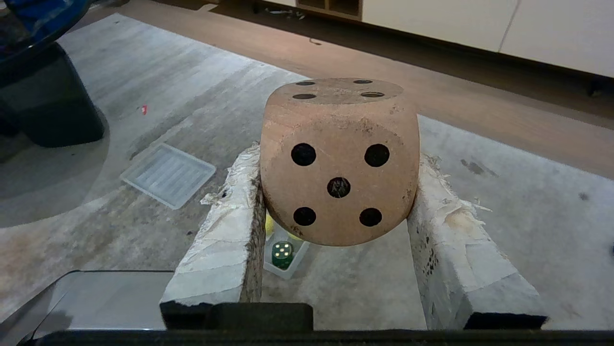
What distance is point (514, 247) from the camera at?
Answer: The depth is 76.6cm.
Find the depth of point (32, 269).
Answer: Estimated at 81.8cm.
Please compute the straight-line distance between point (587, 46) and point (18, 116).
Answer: Best guess: 192.9cm.
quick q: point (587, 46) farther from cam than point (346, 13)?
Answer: no
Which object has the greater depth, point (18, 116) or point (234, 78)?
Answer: The farther one is point (234, 78).
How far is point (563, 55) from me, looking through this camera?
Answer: 107.8cm from the camera.
